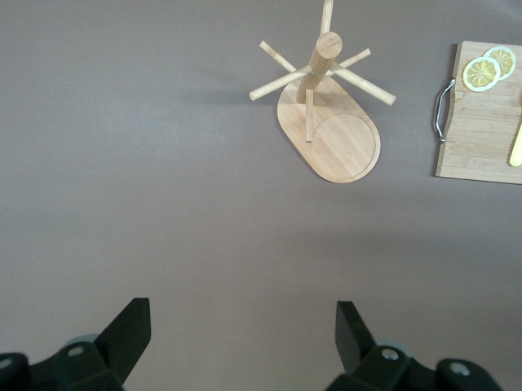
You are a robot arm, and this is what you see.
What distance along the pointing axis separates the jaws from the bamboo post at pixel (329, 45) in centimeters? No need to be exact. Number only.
15

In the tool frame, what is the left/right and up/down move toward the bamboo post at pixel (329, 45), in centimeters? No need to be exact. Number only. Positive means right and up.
[7, 20]

